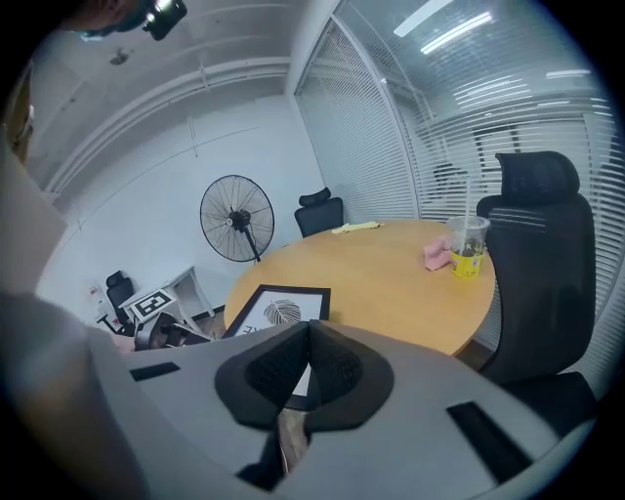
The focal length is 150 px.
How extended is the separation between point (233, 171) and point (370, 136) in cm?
151.7

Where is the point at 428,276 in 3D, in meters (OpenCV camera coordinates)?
(0.279, 0.073, 0.299)

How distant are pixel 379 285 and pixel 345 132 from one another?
1.244 meters

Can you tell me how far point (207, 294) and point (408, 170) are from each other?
7.984 ft

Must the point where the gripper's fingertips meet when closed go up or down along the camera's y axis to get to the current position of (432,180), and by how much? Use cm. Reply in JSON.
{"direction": "up", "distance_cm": 41.2}

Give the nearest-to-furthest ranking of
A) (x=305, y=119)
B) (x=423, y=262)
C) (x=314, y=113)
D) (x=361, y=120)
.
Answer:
(x=423, y=262) < (x=361, y=120) < (x=314, y=113) < (x=305, y=119)

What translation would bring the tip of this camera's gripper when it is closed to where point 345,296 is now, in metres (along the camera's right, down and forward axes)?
(0.087, 0.069, 0.239)

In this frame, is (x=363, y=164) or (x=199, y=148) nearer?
(x=363, y=164)

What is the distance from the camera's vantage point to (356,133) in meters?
0.925

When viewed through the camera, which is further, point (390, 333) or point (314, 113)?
point (314, 113)

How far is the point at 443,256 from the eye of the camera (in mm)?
331

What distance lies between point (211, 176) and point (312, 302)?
1.953m

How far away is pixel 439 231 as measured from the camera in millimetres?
485

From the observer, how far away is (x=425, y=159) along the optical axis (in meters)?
0.613

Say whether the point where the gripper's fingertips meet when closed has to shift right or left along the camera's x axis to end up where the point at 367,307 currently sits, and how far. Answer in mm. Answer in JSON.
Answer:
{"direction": "right", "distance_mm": 123}

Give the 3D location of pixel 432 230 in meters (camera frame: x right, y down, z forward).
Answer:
(0.503, -0.065, 0.521)

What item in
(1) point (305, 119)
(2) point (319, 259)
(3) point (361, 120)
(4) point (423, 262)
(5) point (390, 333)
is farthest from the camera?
(1) point (305, 119)

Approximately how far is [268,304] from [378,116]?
1.134 metres

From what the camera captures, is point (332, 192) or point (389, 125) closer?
point (389, 125)

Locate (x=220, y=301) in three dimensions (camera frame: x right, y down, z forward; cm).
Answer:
(-125.2, 74.5, 175.0)

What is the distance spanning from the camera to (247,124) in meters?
1.473

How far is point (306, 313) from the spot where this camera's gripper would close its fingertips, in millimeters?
149

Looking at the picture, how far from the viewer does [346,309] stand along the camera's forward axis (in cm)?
30.4

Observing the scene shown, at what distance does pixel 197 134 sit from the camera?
51.56 inches

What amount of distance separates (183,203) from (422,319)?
2.231 m

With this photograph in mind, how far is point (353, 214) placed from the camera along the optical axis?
140.9 cm

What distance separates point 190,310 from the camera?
5.327 feet
